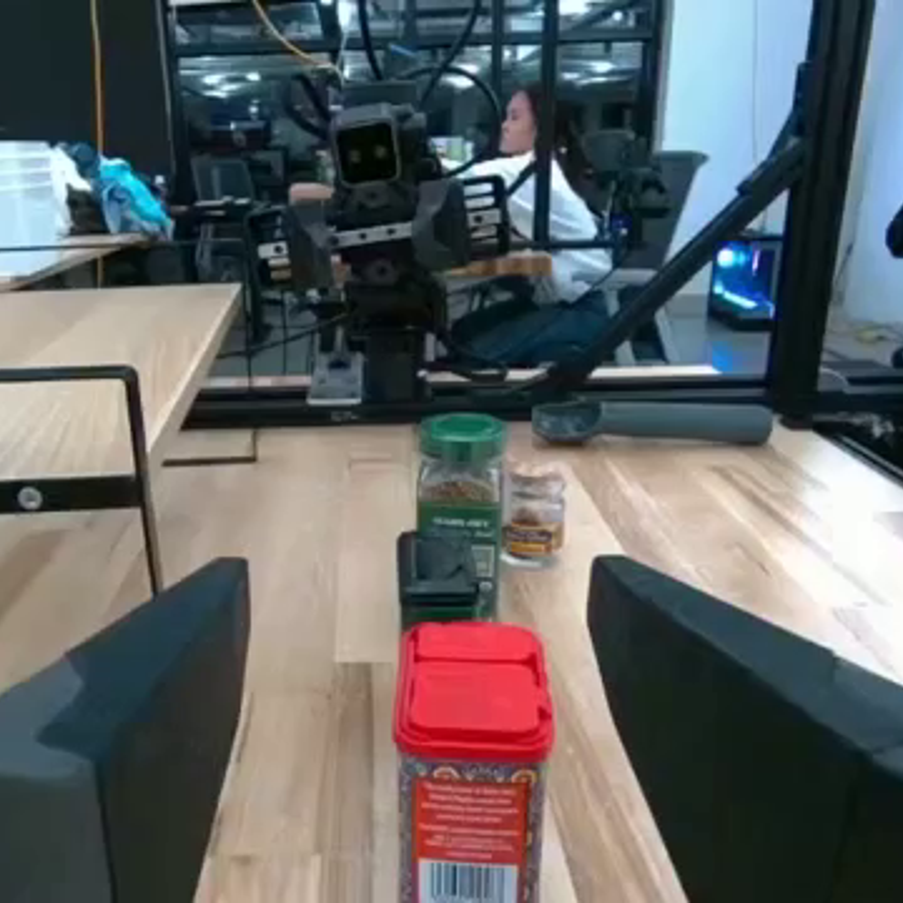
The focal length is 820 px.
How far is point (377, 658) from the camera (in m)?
0.41
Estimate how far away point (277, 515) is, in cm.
58.3
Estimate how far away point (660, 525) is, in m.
0.55
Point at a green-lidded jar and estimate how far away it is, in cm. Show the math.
Pixel: (460, 437)
Endpoints: (418, 512), (501, 516)
Apparent size = sqrt((501 - 418)^2 + (516 - 512)^2) = 83 px
Physical size: about 4.2 cm
Distance = focal length * physical size / apparent size = 820 * 4.2 / 83 = 41.5 cm
